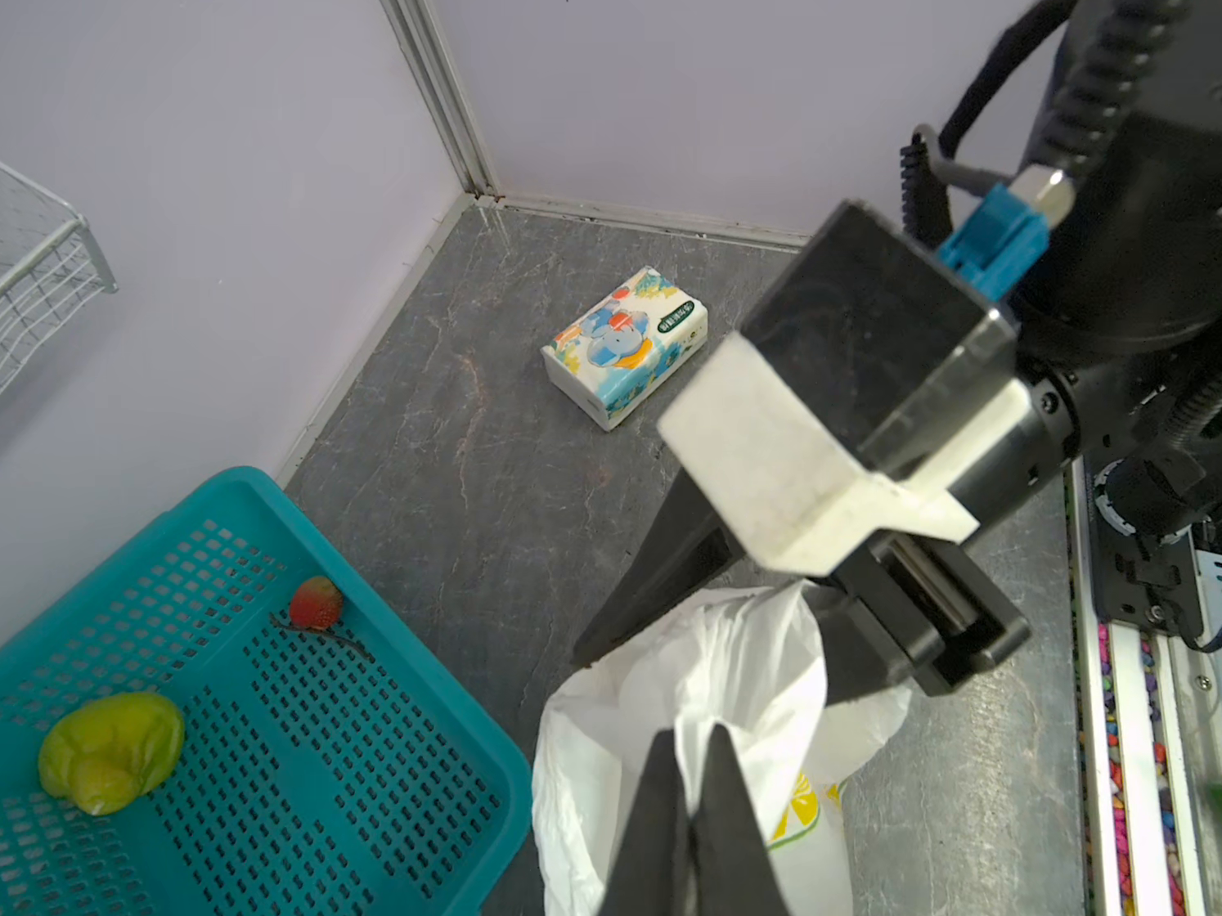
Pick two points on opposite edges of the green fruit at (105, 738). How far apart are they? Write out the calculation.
Physical size ≈ 7.5 cm
Opposite edges: (86, 705), (139, 797)
Apparent size = sqrt((139 - 86)^2 + (797 - 705)^2) = 106 px
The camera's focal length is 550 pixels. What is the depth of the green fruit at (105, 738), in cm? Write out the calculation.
Distance = focal length * physical size / apparent size = 550 * 7.5 / 106 = 38.9 cm
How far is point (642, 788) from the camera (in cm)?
7.4
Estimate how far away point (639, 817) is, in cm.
7.0
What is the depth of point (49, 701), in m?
0.390
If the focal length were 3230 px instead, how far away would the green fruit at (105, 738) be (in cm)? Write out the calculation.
Distance = focal length * physical size / apparent size = 3230 * 7.5 / 106 = 228.5 cm
